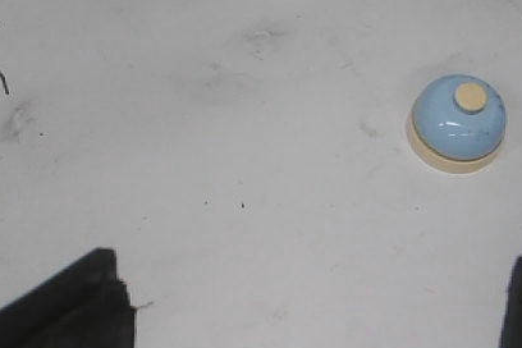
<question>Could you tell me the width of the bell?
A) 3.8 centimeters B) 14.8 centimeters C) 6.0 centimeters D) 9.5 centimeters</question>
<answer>C</answer>
